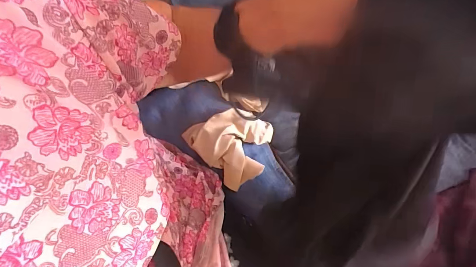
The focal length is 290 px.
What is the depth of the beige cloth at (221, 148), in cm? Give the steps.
Edges: (203, 161), (266, 100)
True size ≈ 13.4 cm
Apparent size = √((266 - 203)² + (161 - 100)²) = 88 px
Distance = focal length · true size / apparent size = 290 · 13.4 / 88 = 44.2 cm
